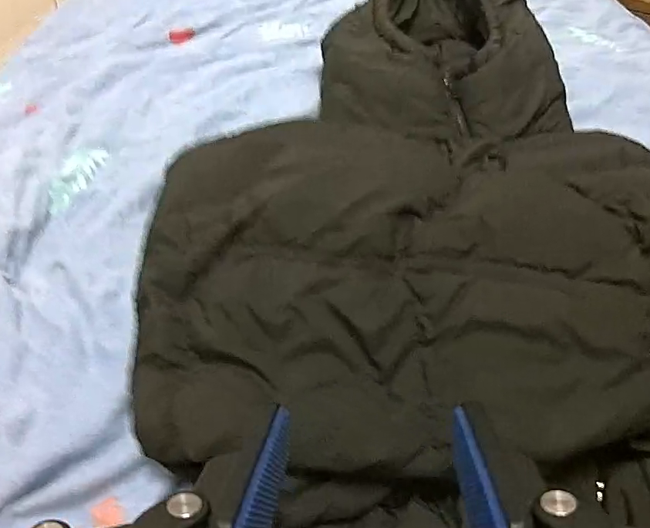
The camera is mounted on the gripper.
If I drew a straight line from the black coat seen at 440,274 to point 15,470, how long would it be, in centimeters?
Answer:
My estimate is 32.1 cm.
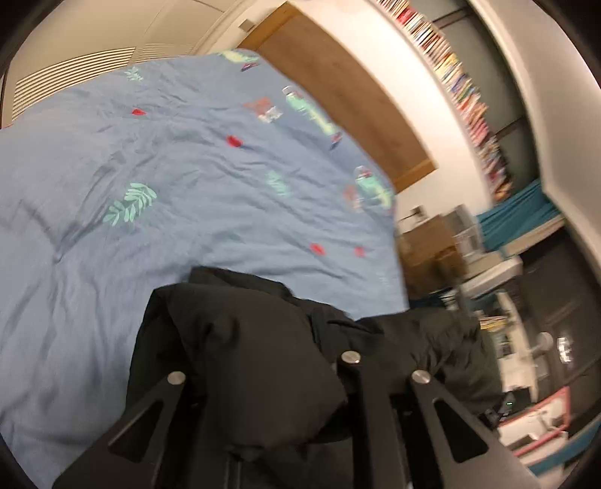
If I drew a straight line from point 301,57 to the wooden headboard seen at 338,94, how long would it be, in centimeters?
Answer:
My estimate is 33.7 cm.
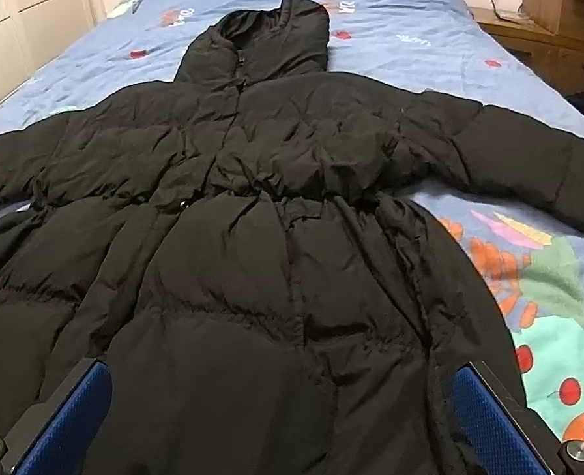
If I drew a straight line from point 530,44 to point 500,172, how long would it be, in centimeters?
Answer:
My estimate is 149.8 cm.
